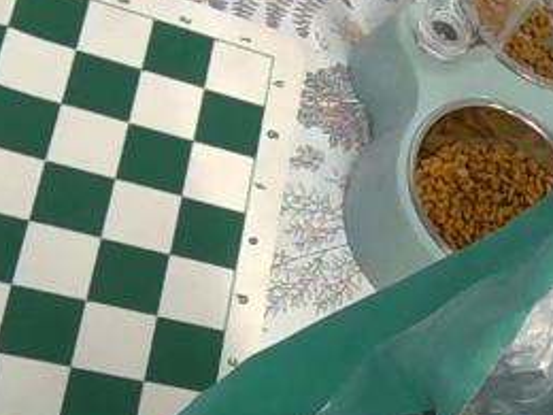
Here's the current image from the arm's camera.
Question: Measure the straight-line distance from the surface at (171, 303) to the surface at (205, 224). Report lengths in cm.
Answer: 5.2 centimeters

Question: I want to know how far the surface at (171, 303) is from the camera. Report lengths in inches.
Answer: 20.4 inches

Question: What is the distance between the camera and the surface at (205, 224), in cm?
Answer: 54.2 centimeters

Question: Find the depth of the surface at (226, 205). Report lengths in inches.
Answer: 21.7 inches

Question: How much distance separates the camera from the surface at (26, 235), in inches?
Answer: 20.3 inches

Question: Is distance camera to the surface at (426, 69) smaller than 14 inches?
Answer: No

